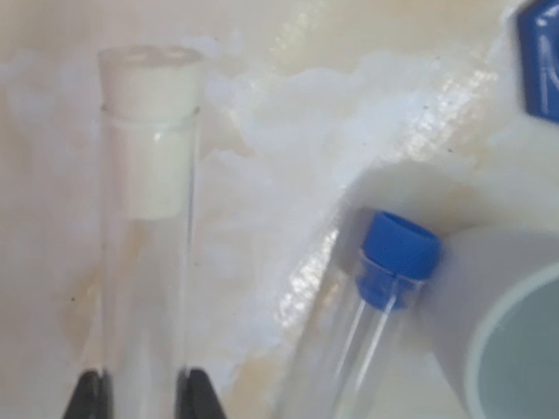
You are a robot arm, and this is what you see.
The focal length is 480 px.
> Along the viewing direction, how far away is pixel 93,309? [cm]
13 cm
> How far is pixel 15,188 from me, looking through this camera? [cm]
12 cm
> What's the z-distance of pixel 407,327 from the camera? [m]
0.15 m
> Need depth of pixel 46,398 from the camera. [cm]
14 cm
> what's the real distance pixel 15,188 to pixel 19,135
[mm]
14 mm
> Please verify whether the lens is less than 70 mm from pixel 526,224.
No
